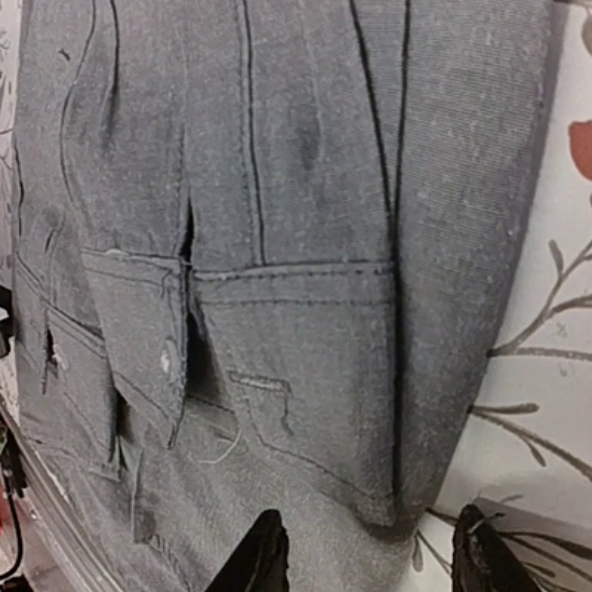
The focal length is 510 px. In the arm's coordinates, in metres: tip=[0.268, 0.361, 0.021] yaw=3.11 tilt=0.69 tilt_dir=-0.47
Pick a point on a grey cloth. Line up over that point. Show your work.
Grey cloth: pixel (278, 114)
Going straight down, the gripper lands at: (380, 519)
Error right in the image ≈ -0.020 m
Error up in the image ≈ 0.081 m
Image right, in the arm's axes = (cos(yaw), sin(yaw)) = (cos(3.11), sin(3.11)) = (-1.000, 0.032)
Image up, in the arm's axes = (-sin(yaw), cos(yaw)) = (-0.032, -1.000)
Move = error right × image right + error up × image up = -0.020 × (-1.000, 0.032) + 0.081 × (-0.032, -1.000) = (0.017, -0.082) m
Goal = tip + move = (0.268, 0.361) + (0.017, -0.082) = (0.285, 0.279) m
Distance to move = √(0.017² + (-0.082)²) = 0.084 m
Lined up before the move (within 0.02 m)? 0.084 ≥ 0.02, so no
